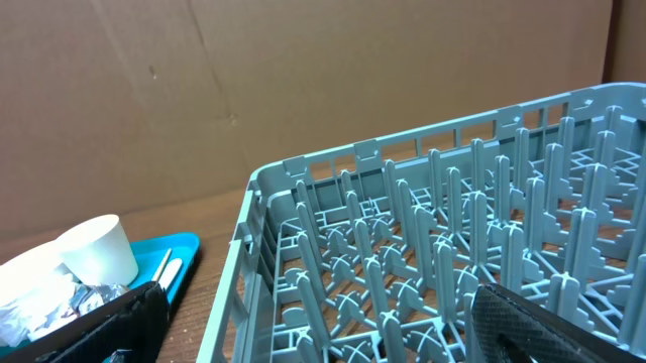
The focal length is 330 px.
Should you shift left or right to be lined up with the cup located at column 95, row 248? -> Left.
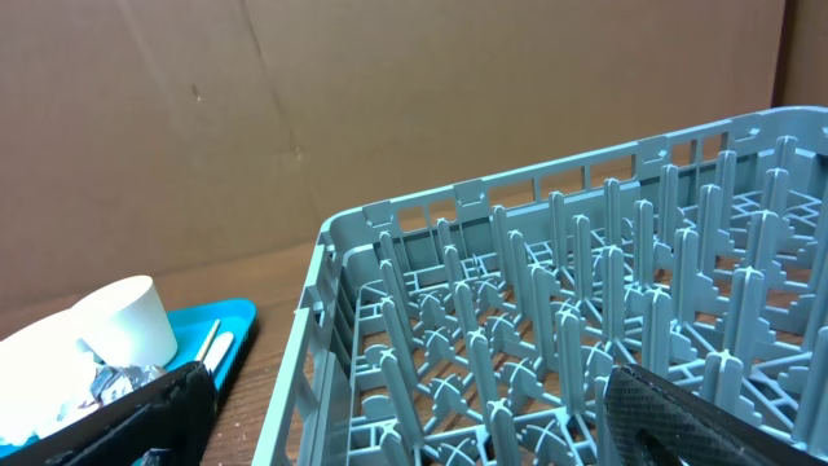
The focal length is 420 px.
Should you shift left or right to be lined up with the cup located at column 127, row 335? -> Left.
